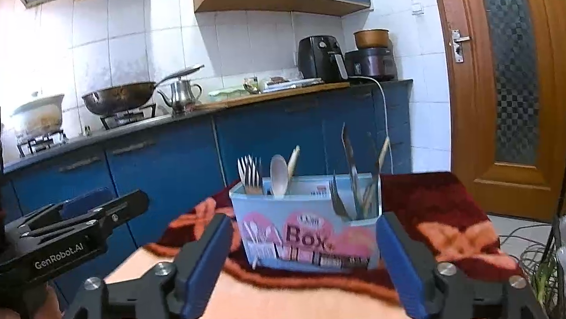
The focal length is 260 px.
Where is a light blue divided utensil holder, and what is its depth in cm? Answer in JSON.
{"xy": [296, 231], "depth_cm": 30.9}
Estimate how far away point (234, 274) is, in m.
0.321
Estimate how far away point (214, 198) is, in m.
0.585
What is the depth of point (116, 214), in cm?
14.2
